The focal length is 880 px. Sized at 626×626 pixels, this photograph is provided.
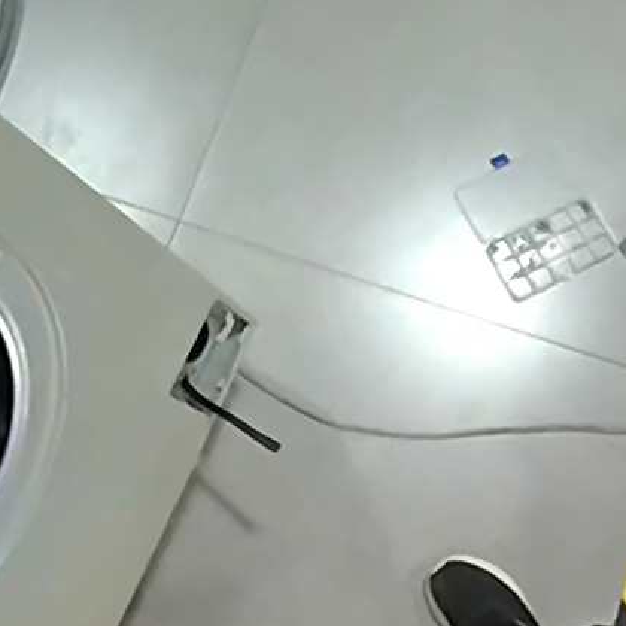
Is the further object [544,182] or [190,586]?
[544,182]

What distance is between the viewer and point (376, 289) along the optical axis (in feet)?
4.296

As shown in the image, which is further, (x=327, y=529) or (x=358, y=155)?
(x=358, y=155)

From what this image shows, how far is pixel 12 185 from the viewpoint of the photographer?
2.376ft

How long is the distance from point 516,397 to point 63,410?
2.275ft

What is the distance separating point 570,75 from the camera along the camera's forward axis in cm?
137.7

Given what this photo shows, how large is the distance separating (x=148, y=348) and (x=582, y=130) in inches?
30.98

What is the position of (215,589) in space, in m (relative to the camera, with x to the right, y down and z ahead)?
(-0.133, 0.377, 1.199)

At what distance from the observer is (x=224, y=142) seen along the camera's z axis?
139.8cm

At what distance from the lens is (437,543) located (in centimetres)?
121.0

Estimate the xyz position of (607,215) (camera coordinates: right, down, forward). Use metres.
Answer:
(0.437, -0.145, 1.305)

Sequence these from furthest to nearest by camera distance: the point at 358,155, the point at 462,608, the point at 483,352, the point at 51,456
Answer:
1. the point at 358,155
2. the point at 483,352
3. the point at 462,608
4. the point at 51,456

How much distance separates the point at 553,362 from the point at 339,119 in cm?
51.9

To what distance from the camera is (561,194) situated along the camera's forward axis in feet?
4.343

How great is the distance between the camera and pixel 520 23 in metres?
1.452

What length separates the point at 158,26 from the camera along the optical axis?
171.2 cm

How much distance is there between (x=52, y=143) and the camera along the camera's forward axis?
4.412ft

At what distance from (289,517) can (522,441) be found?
343mm

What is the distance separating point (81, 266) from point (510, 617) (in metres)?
0.706

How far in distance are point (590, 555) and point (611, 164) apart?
57.2 cm

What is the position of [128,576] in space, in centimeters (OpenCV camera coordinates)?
(-21.7, 31.0, 103.5)

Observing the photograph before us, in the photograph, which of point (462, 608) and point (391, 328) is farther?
point (391, 328)

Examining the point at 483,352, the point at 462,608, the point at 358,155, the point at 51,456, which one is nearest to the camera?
the point at 51,456
